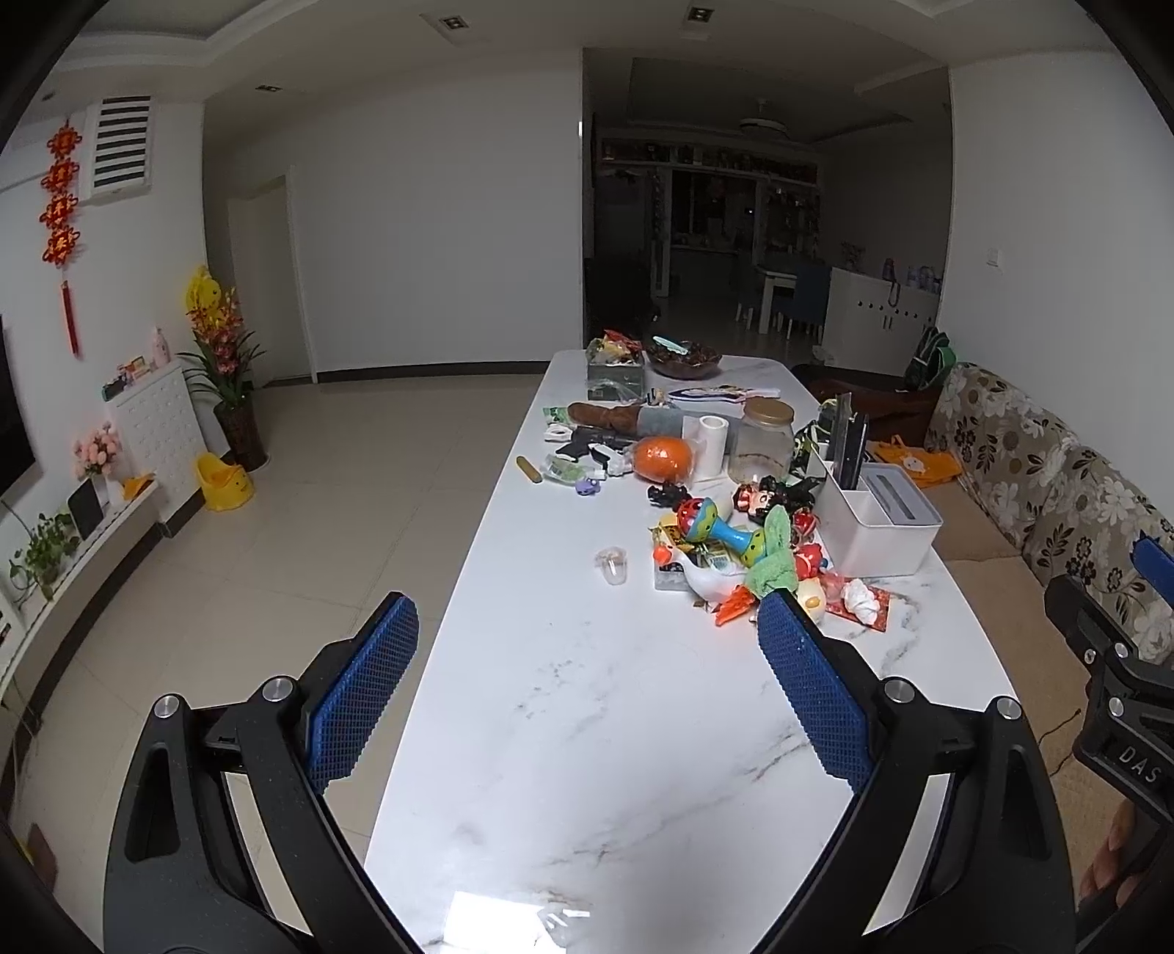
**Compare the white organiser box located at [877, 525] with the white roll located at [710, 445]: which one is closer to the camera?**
the white organiser box

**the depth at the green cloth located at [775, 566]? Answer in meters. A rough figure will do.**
approximately 0.51 meters

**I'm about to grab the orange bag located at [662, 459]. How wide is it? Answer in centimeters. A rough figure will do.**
approximately 10 centimeters

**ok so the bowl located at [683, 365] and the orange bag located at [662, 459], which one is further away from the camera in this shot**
the bowl

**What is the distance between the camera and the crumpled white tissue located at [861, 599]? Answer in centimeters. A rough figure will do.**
approximately 50 centimeters

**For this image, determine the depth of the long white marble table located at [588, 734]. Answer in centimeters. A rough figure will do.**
approximately 41 centimeters

